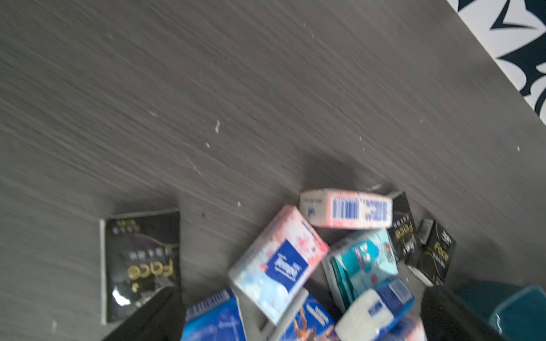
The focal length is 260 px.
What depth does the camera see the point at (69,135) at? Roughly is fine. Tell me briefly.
The range from the camera to the point at (69,135) is 0.20 metres.
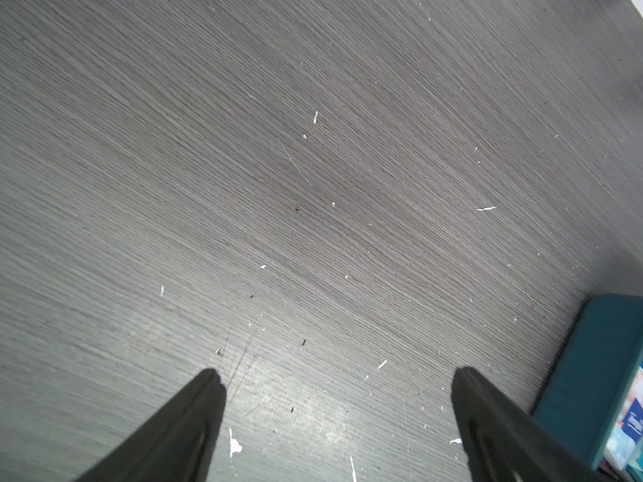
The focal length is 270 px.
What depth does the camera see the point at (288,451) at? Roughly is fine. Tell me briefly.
The range from the camera to the point at (288,451) is 0.22 metres.
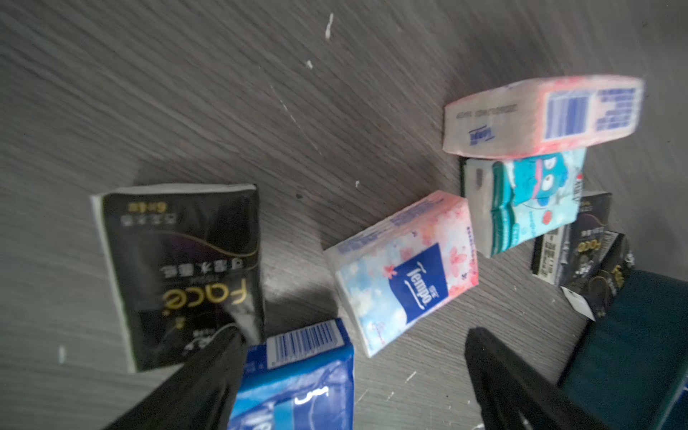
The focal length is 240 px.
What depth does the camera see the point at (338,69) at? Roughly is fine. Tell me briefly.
The range from the camera to the point at (338,69) is 0.11 metres.
